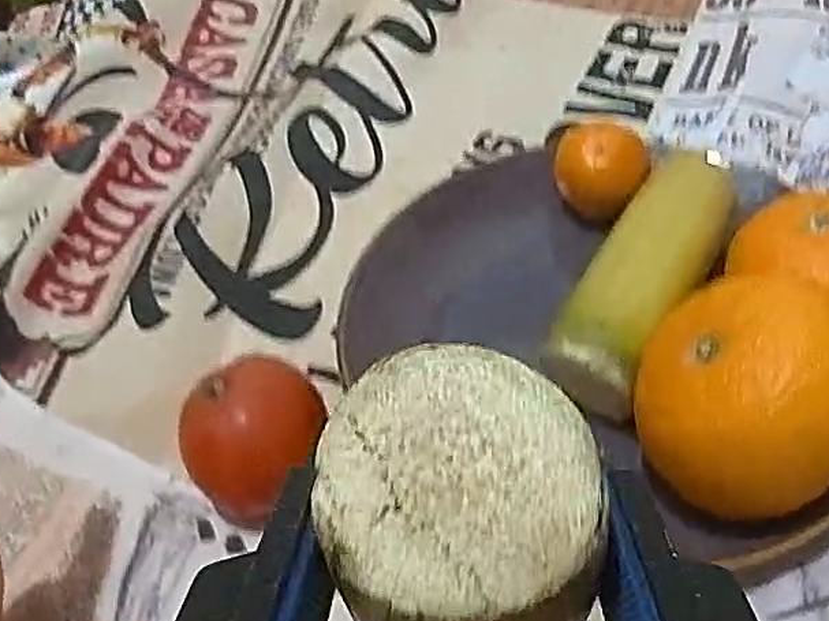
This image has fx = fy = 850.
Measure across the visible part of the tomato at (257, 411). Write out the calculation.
True size ≈ 4.8 cm
Endpoints: (202, 493), (290, 365)
Size in the image = sqrt((290 - 202)^2 + (493 - 365)^2) = 155 px
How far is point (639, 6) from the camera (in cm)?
44.9
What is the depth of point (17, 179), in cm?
38.6
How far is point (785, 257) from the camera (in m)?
0.25
